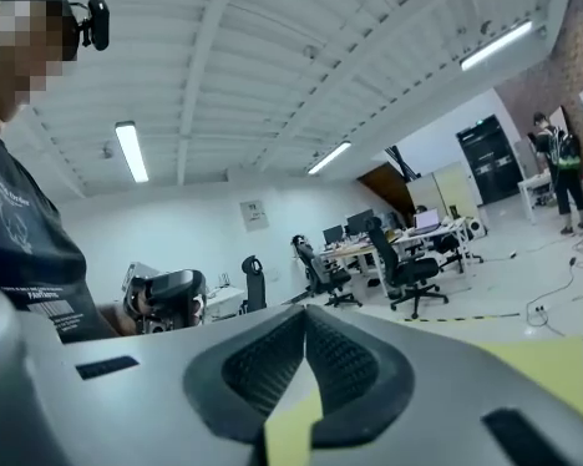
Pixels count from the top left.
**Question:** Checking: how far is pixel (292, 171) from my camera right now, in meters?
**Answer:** approximately 4.417 m

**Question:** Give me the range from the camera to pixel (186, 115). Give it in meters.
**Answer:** approximately 1.643 m

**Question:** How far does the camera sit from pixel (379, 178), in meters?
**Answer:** approximately 5.203 m

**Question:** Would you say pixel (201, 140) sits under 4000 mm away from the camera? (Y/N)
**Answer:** Y

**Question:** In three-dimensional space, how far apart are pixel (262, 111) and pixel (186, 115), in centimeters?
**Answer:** approximately 103.8 cm

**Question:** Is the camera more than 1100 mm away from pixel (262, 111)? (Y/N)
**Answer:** Y

